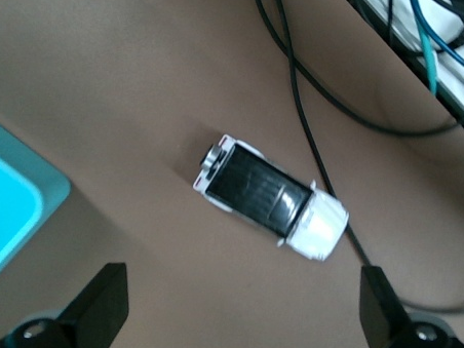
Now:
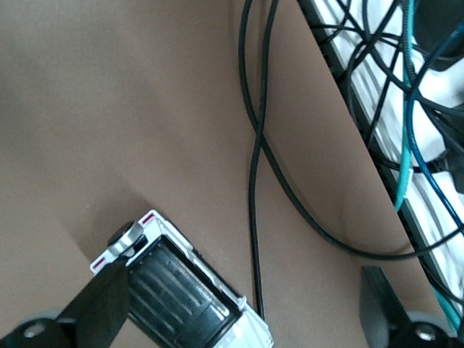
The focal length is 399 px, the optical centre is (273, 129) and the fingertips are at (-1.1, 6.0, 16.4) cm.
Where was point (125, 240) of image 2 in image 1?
[211, 157]
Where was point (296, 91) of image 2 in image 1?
[311, 15]
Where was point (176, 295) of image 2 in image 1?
[258, 186]
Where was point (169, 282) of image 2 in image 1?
[251, 178]
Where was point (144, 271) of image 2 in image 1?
[229, 173]
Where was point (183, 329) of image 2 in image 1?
[271, 209]
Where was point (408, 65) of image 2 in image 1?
out of view
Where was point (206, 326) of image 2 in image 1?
[289, 206]
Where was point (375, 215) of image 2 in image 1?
[412, 99]
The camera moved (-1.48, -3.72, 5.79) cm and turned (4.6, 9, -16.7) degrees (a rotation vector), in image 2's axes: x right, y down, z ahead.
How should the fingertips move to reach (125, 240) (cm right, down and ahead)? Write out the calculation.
Match in image 1: (211, 157)
Lens distortion: small
Corrected for the turn = (211, 157) rotated by (-4.6, -9, 16.7) degrees = (134, 161)
Disparity in y = 161 − 240 = -79 px
Pixels from centre = 161 − 129 = 32 px
Depth = (focal length × move down − pixels from centre × move ahead) ÷ disparity = (399 × (-3.72) − 32 × 5.79) ÷ (-79) = (-1484.28 − 185.28) ÷ (-79) = -1669.56 ÷ (-79) = 21.1 cm
Right of the camera = (x − centre x) × depth ÷ focal length = (125 − 273) × 21.1 ÷ 399 = -7.8 cm
Down from the camera = (y − centre y) × depth ÷ focal length = (240 − 129) × 21.1 ÷ 399 = 5.9 cm
Offset = (right, down, depth) − fingertips = (-7.8, 5.9, 21.1) − (-1.1, 6.0, 16.4) = (-6.7, -0.1, 4.7) cm
Between the fingers? no
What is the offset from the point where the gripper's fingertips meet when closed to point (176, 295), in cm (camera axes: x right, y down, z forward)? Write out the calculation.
Match in image 1: (258, 186)
Lens distortion: small
Corrected for the turn = (258, 186) rotated by (-4.6, -9, 16.7) degrees = (173, 204)
Disparity in y = 204 − 295 = -91 px
Pixels from centre = 204 − 129 = 75 px
Depth = (focal length × move down − pixels from centre × move ahead) ÷ disparity = (399 × (-3.72) − 75 × 5.79) ÷ (-91) = (-1484.28 − 434.25) ÷ (-91) = -1918.53 ÷ (-91) = 21.1 cm
Right of the camera = (x − centre x) × depth ÷ focal length = (176 − 273) × 21.1 ÷ 399 = -5.1 cm
Down from the camera = (y − centre y) × depth ÷ focal length = (295 − 129) × 21.1 ÷ 399 = 8.8 cm
Offset = (right, down, depth) − fingertips = (-5.1, 8.8, 21.1) − (-1.1, 6.0, 16.4) = (-4.0, 2.8, 4.7) cm
Between the fingers? no
